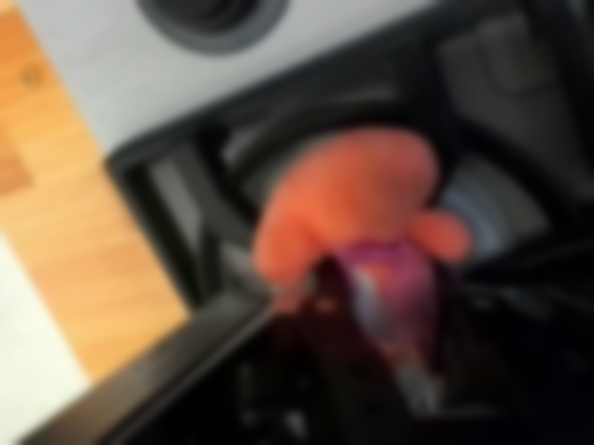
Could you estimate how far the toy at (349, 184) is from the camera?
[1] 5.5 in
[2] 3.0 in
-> 1
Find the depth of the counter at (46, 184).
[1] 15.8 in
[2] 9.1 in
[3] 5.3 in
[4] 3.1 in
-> 2
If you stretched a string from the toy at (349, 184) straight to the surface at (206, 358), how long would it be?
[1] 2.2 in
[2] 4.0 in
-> 1
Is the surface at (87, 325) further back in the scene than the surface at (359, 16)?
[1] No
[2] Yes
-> 2
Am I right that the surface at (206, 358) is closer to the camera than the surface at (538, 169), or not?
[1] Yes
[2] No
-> 1
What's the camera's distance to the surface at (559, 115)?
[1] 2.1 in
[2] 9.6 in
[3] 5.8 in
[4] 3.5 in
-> 3
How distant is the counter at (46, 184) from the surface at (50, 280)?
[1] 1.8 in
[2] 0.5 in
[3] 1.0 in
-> 1
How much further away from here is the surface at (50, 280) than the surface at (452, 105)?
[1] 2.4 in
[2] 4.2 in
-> 2
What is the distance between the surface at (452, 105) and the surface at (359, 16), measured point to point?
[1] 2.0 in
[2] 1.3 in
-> 2
